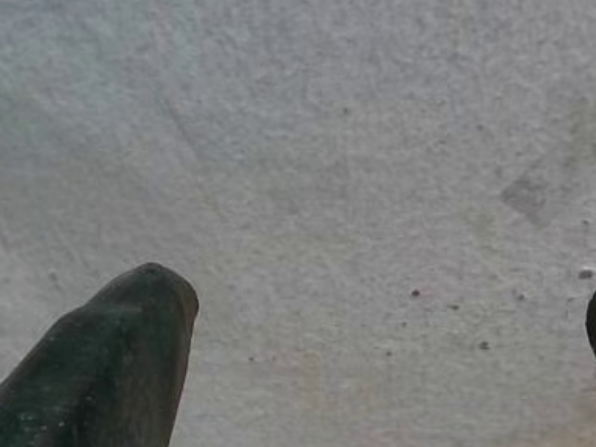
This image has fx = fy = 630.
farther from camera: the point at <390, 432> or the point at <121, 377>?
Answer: The point at <390, 432>.
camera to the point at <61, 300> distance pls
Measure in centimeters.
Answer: 15.5 cm.
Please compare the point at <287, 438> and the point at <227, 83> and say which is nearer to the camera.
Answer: The point at <227, 83>.
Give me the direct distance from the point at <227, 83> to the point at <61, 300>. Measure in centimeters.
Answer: 6.9 cm.
